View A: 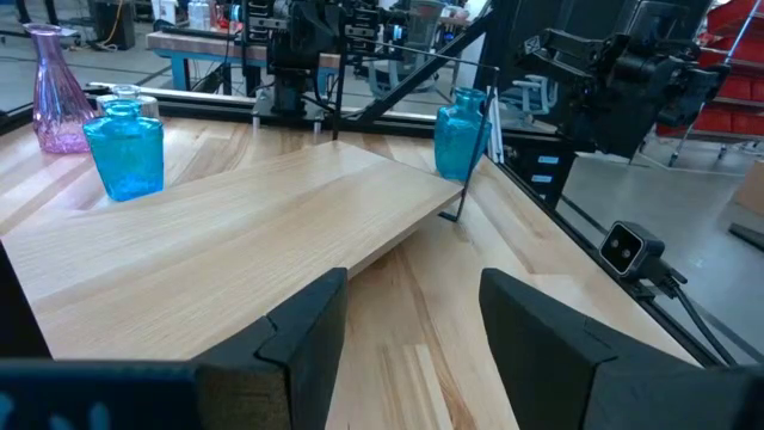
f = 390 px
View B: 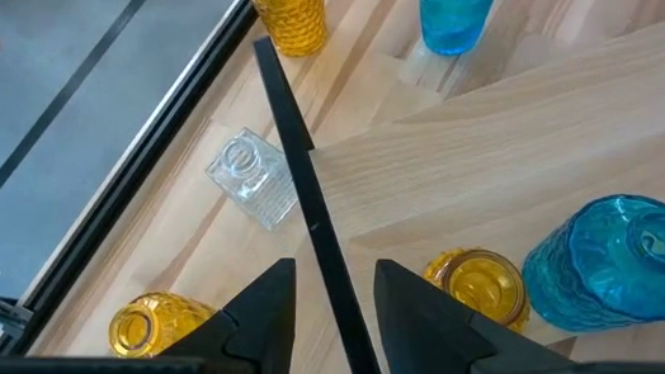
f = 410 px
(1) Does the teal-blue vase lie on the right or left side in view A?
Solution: left
